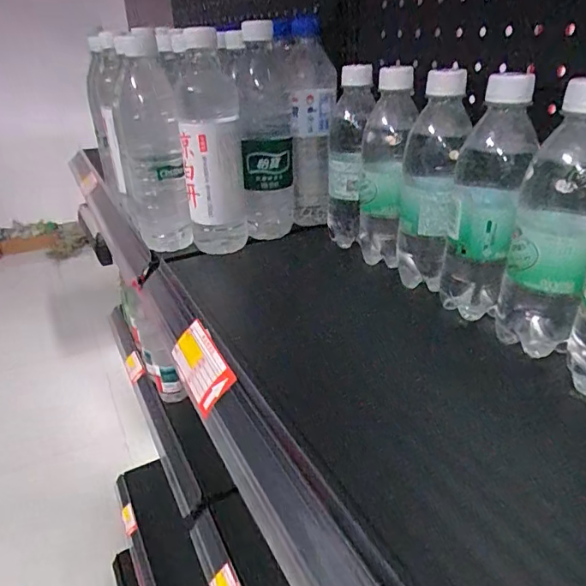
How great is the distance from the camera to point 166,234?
0.540 meters

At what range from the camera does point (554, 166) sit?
0.303 metres

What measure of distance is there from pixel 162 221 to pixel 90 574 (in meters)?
2.042

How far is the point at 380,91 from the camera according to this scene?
434 mm

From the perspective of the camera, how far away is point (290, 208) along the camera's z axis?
570 mm

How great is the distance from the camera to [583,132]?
0.947ft

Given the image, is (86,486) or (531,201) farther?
(86,486)

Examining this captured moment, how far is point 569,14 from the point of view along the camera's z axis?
0.319 meters

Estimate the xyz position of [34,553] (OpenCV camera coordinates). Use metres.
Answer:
(-1.117, 1.124, 2.069)

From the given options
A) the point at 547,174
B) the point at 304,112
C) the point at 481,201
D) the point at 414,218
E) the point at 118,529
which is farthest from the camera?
the point at 118,529

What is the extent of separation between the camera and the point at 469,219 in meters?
0.369

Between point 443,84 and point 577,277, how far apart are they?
0.182 m

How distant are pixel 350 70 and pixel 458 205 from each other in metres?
0.185

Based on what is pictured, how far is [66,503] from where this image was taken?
2063 millimetres

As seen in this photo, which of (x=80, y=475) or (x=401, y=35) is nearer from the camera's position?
(x=401, y=35)

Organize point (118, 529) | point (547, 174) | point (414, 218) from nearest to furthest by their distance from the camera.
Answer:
1. point (547, 174)
2. point (414, 218)
3. point (118, 529)

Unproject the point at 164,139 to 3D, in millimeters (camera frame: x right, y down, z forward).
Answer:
(-145, -174, 543)

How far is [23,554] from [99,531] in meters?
0.380

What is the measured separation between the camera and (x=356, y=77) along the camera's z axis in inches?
18.62

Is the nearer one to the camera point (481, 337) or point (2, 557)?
point (481, 337)

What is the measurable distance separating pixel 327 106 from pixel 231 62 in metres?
0.115

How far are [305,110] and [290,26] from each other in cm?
8.4

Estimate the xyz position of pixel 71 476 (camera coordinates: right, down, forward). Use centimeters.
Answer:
(-96.4, 80.0, 208.4)
